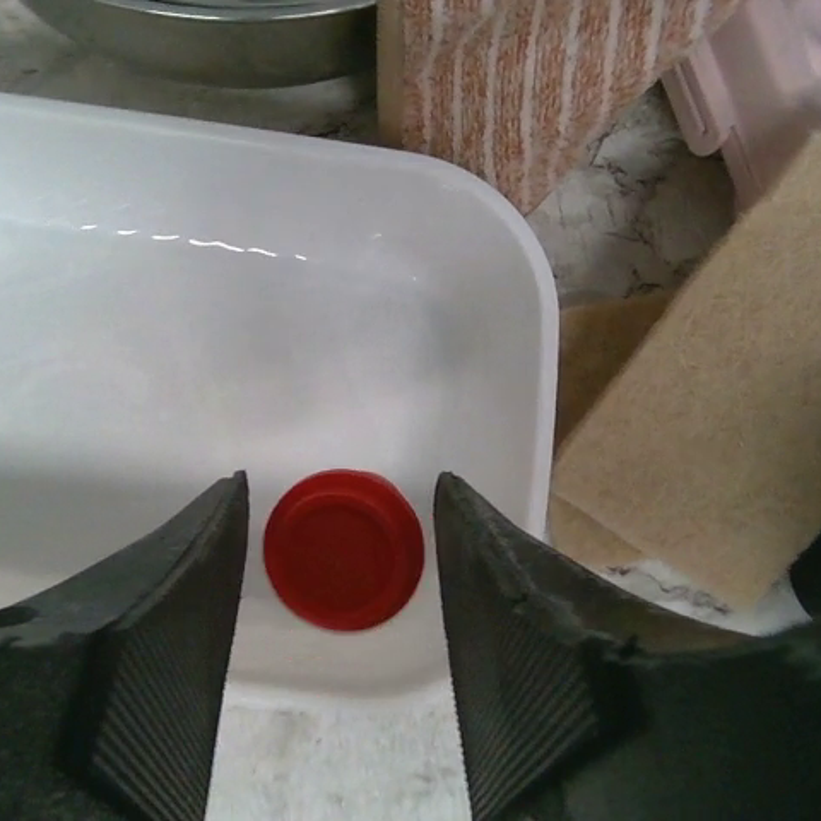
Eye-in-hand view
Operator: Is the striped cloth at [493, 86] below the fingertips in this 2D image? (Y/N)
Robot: N
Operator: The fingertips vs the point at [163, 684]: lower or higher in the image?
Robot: higher
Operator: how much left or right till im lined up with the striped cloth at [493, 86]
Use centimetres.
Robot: right by 5.5 centimetres
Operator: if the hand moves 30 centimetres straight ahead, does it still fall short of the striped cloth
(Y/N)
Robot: N
